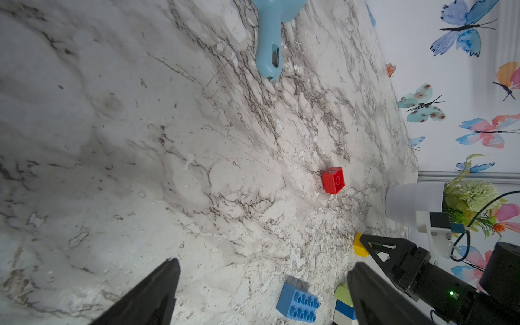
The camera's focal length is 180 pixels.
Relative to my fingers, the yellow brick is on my right.
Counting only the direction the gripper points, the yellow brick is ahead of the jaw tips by 19.7cm.
